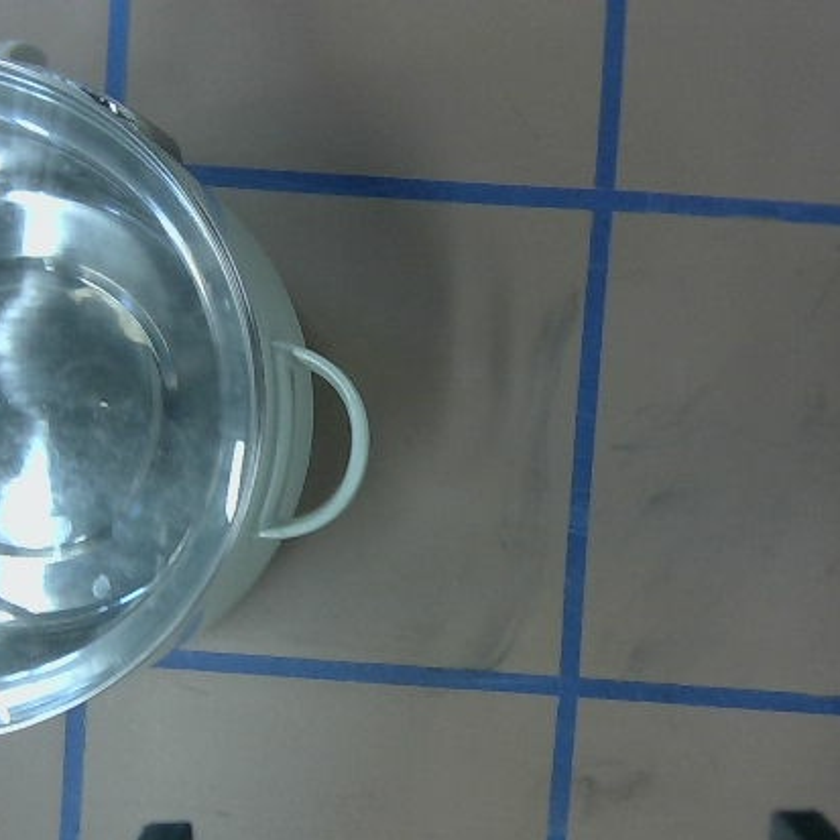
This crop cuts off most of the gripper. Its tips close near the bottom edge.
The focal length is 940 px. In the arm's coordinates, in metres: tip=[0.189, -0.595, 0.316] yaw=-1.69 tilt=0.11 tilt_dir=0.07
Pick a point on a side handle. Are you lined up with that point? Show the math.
Side handle: at (361, 436)
Going straight down, the gripper lands at: (446, 616)
Offset right in the image ≈ -0.033 m
Offset up in the image ≈ 0.083 m
Image right, in the arm's axes = (cos(yaw), sin(yaw)) = (cos(-1.69), sin(-1.69)) = (-0.119, -0.993)
Image up, in the arm's axes = (-sin(yaw), cos(yaw)) = (0.993, -0.119)
Move = offset right · image right + offset up · image up = -0.033 · (-0.119, -0.993) + 0.083 · (0.993, -0.119) = (0.086, 0.023) m
Target = tip + move = (0.189, -0.595) + (0.086, 0.023) = (0.275, -0.572) m
Distance to move = √(0.086² + 0.023²) = 0.089 m
Lined up (within 0.02 m)? 0.089 ≥ 0.02, so no
